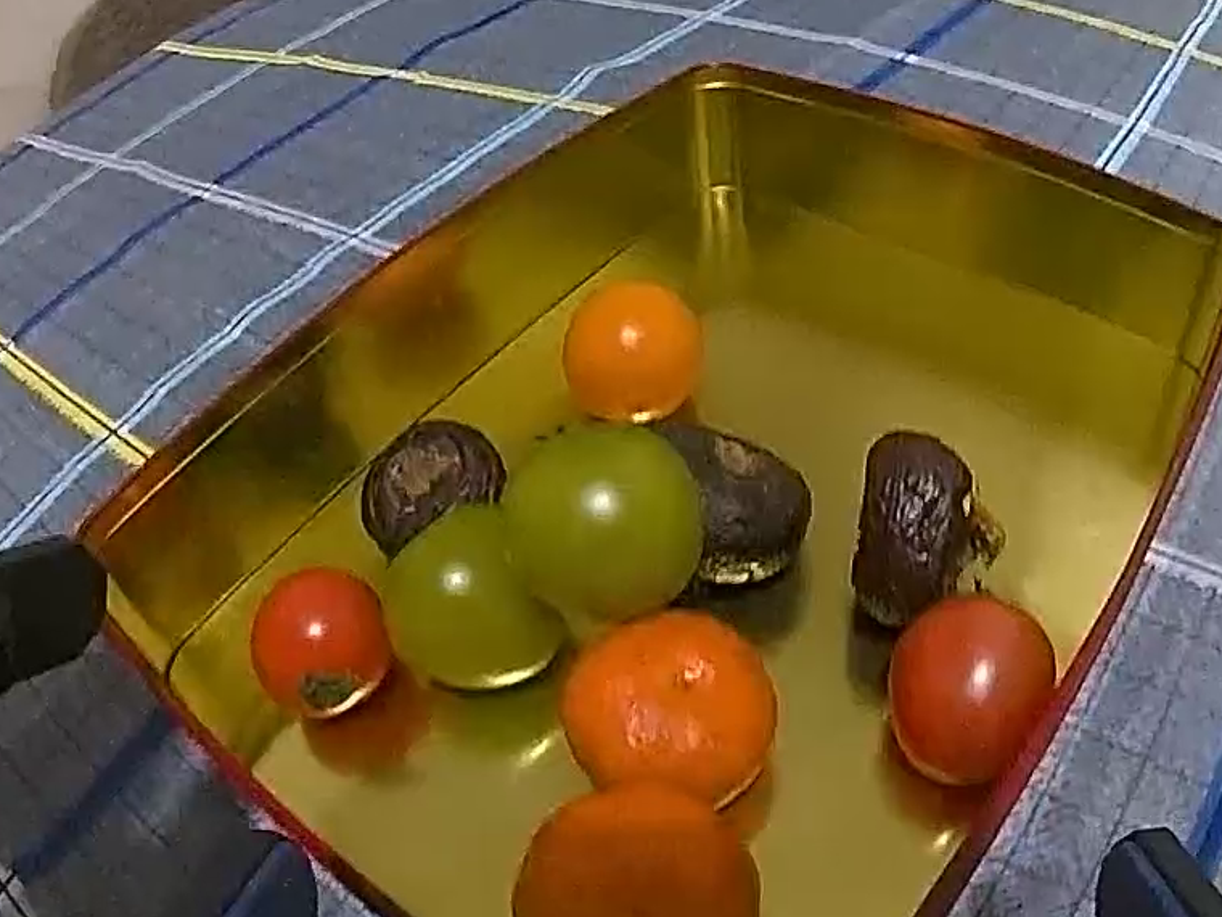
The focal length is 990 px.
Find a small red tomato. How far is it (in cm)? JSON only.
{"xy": [975, 668], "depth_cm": 16.9}
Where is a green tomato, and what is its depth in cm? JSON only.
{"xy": [467, 623], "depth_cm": 18.4}
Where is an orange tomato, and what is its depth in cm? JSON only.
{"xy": [635, 340], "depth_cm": 22.8}
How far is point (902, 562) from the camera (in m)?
0.18
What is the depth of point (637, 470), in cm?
16.9
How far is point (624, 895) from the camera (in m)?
0.14
